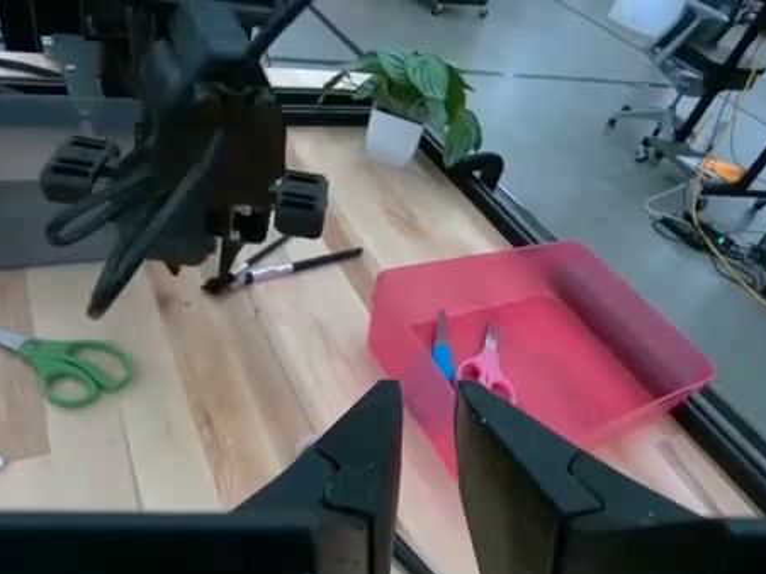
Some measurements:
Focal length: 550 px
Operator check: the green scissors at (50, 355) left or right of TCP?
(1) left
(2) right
(1) left
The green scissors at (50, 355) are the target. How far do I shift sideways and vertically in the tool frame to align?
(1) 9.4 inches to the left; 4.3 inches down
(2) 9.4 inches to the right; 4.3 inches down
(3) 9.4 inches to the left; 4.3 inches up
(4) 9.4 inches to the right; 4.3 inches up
(1) 9.4 inches to the left; 4.3 inches down
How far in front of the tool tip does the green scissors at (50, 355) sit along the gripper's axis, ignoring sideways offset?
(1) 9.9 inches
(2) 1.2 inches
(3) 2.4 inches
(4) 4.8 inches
(1) 9.9 inches
